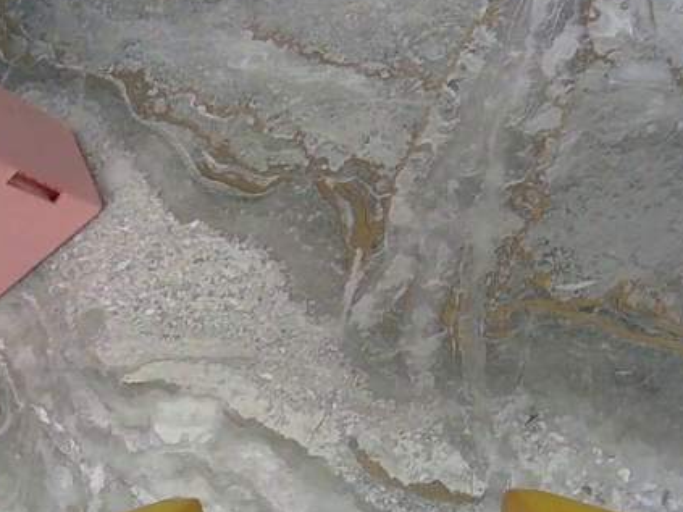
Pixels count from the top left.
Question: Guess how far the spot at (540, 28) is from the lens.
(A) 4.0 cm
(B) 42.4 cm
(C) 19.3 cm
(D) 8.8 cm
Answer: C

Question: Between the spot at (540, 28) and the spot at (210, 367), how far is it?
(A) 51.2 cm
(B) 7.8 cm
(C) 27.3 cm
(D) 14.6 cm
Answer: D

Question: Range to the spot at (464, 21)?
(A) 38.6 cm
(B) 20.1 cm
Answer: B

